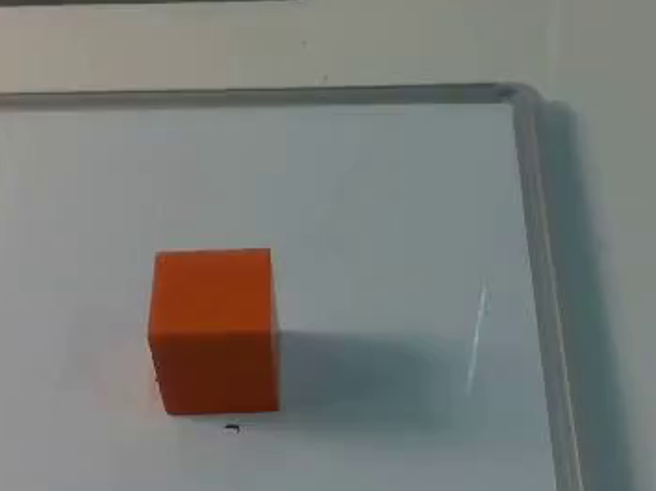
The true width of the orange cube is 2 inches.
The camera's distance to the orange cube comes out to 17 inches.
